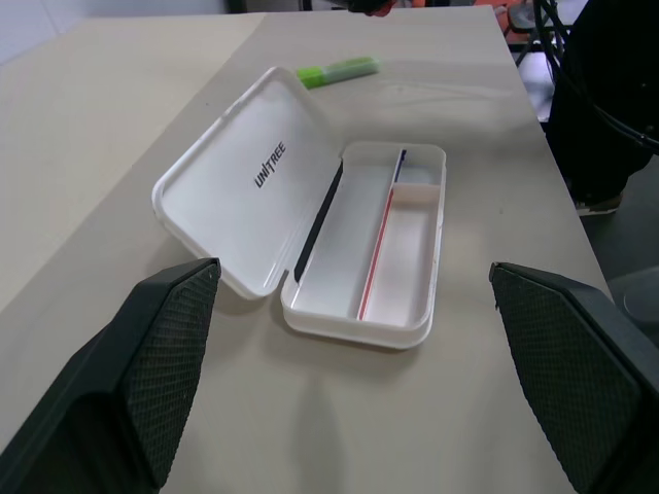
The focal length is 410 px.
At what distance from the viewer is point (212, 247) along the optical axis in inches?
8.39

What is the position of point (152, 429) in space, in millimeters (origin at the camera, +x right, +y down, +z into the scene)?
(-28, 29, 64)

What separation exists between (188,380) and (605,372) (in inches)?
2.87

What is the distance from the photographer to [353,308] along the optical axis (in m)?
0.238

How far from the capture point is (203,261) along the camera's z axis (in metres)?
0.097

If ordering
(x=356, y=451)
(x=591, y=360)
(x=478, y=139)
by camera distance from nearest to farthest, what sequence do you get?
(x=591, y=360) → (x=356, y=451) → (x=478, y=139)

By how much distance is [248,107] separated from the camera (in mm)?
247

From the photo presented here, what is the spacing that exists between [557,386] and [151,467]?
0.234 feet

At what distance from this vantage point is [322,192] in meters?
0.301

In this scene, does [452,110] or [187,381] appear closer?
[187,381]

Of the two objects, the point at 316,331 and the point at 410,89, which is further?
the point at 410,89

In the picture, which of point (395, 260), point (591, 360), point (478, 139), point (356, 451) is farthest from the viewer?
point (478, 139)

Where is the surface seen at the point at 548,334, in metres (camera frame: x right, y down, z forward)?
(0.042, 0.017, 0.077)

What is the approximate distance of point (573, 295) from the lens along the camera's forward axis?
0.239ft

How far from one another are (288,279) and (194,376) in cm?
16.0

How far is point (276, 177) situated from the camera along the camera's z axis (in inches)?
10.33

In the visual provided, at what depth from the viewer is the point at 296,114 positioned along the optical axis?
0.288 meters

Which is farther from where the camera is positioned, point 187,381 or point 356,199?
point 356,199

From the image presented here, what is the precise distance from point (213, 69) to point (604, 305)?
57.4 centimetres

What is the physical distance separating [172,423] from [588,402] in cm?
7.0

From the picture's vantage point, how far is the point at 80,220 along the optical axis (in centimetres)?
33.5

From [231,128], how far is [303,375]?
0.478 feet

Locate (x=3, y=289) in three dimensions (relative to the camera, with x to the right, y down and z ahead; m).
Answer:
(-0.234, 0.030, 0.287)
